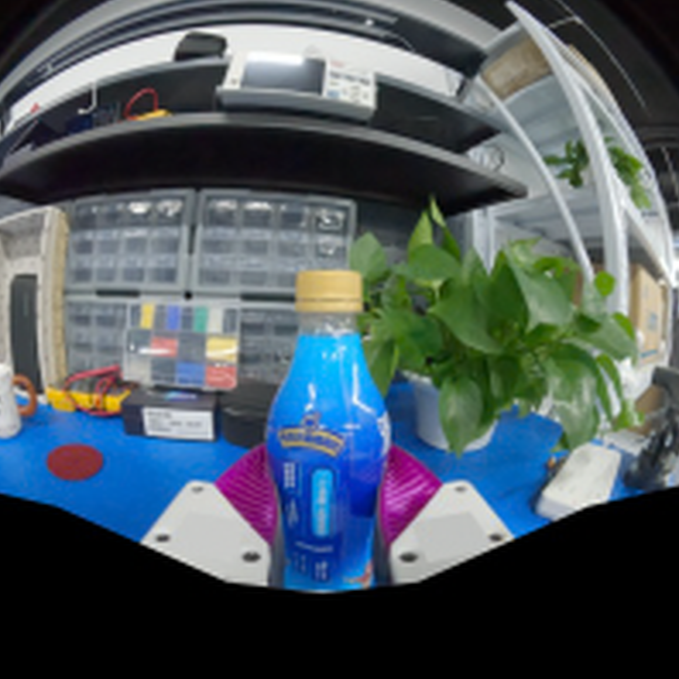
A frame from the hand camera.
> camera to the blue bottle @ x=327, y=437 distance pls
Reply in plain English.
The scene depth at the blue bottle @ x=327, y=437 is 10.0 cm.
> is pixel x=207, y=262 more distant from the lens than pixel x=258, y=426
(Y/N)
Y
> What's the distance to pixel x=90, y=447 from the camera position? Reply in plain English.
From the viewpoint of this photo, pixel x=90, y=447 is 26.6 cm away.
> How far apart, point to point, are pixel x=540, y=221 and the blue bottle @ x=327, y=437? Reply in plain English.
A straight line from pixel x=540, y=221 to the blue bottle @ x=327, y=437 would be 92.2 cm long.
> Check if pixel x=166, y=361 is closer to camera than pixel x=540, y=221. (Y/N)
Y
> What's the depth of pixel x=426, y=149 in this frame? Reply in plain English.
Measured from the camera, pixel x=426, y=149 is 37.3 cm away.
